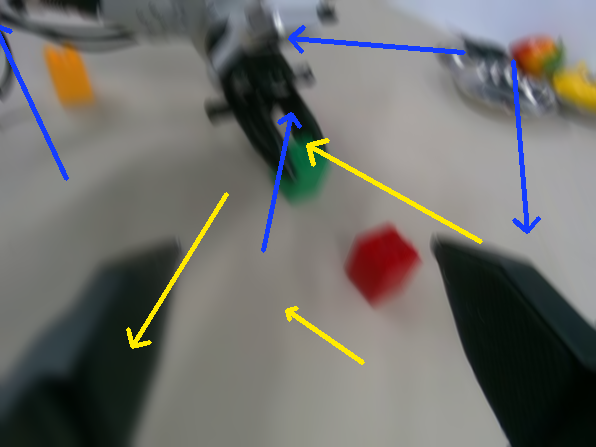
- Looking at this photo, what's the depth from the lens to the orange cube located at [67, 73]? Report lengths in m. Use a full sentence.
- Measured from the camera, the orange cube located at [67, 73] is 0.331 meters away.
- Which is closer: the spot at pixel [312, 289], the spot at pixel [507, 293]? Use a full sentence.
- Between the spot at pixel [312, 289] and the spot at pixel [507, 293], the lens is nearest to the spot at pixel [507, 293].
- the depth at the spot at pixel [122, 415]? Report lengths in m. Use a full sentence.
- The range from the camera to the spot at pixel [122, 415] is 0.066 meters.
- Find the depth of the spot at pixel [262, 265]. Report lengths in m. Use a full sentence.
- The range from the camera to the spot at pixel [262, 265] is 0.264 meters.
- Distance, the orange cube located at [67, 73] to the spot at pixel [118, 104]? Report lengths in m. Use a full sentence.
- Between the orange cube located at [67, 73] and the spot at pixel [118, 104], the distance is 0.054 meters.
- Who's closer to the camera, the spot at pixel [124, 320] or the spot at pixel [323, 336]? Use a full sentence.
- Between the spot at pixel [124, 320] and the spot at pixel [323, 336], the one that comes first in depth is the spot at pixel [124, 320].
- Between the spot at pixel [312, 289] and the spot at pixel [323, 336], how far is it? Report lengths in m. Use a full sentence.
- The straight-line distance between the spot at pixel [323, 336] and the spot at pixel [312, 289] is 0.036 meters.
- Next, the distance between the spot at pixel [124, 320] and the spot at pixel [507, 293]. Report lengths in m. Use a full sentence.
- The distance separating the spot at pixel [124, 320] and the spot at pixel [507, 293] is roughly 0.072 meters.
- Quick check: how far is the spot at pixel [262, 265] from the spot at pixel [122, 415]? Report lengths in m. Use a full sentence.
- Going straight from the spot at pixel [262, 265] to the spot at pixel [122, 415] covers 0.199 meters.
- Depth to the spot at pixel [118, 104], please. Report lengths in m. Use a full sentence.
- Measured from the camera, the spot at pixel [118, 104] is 0.376 meters away.
